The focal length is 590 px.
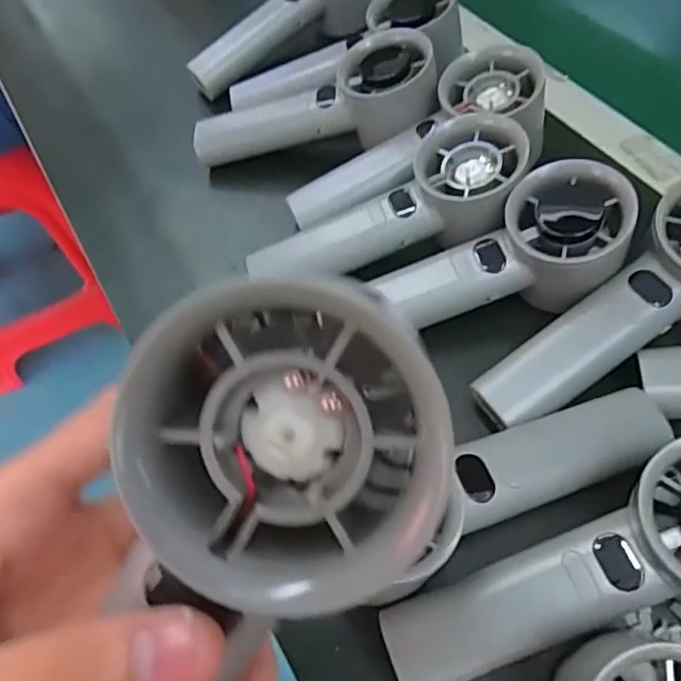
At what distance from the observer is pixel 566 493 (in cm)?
24.6

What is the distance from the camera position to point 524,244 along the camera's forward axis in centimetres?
28.4

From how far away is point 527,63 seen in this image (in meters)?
0.328

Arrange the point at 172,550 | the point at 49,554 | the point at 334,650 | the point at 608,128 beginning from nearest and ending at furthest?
the point at 172,550 → the point at 49,554 → the point at 334,650 → the point at 608,128

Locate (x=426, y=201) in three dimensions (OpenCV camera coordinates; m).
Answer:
(0.045, -0.073, 0.312)

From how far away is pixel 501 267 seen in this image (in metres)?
0.288

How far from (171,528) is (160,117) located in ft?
1.658

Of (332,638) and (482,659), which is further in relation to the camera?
(332,638)

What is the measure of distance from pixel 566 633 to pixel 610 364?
119 millimetres

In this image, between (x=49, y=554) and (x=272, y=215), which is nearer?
(x=49, y=554)

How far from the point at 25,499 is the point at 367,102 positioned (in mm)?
297

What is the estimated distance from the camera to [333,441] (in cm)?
11.0

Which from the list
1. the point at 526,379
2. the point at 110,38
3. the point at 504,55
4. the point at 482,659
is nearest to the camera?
the point at 482,659

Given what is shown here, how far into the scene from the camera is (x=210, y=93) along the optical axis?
17.10 inches

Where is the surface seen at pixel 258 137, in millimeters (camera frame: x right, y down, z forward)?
(-52, -129, 377)

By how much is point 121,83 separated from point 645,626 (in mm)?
588

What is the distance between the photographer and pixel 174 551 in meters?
0.104

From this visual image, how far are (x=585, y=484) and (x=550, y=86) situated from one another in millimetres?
289

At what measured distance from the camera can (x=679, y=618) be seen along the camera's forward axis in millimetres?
237

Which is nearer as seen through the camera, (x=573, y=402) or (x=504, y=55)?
(x=573, y=402)

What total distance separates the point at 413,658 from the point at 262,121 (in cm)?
30.7

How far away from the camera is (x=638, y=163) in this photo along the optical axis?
1.205 ft

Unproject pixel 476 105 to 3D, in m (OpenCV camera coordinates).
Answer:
(0.078, -0.134, 0.338)
